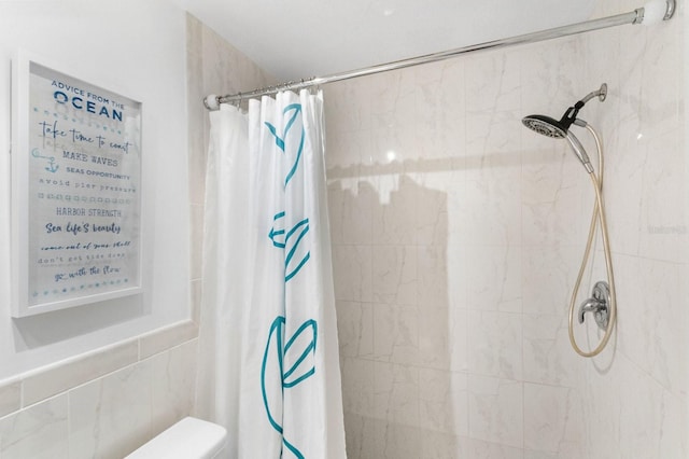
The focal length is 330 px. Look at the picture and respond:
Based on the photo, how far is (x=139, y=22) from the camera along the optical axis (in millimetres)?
1111

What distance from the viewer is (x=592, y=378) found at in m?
1.31

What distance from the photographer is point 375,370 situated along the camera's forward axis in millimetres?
1771

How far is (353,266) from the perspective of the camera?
1.81 m

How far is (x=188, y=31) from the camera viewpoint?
129 centimetres

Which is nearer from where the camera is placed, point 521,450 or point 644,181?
point 644,181

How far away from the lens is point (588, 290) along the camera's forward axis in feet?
4.42

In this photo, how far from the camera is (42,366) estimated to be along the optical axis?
0.83 meters

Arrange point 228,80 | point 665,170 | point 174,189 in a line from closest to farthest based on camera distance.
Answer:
1. point 665,170
2. point 174,189
3. point 228,80

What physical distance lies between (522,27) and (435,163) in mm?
660

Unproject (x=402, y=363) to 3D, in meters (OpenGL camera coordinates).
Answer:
(0.30, -0.69, -1.71)

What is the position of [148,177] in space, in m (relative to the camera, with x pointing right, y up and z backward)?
(-0.66, 0.18, -1.12)

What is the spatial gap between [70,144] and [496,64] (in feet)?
5.52

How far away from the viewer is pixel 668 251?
0.84 meters

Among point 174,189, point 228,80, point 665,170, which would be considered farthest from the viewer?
point 228,80

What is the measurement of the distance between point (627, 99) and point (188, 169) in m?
1.51

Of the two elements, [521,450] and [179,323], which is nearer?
[179,323]

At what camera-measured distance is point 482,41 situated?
1550 mm

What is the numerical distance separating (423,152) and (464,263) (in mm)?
584

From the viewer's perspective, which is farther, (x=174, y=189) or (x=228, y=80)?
(x=228, y=80)

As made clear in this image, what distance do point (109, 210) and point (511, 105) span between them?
165 centimetres

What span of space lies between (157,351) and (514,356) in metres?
1.48

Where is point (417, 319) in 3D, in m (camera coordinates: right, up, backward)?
(0.37, -0.45, -1.68)
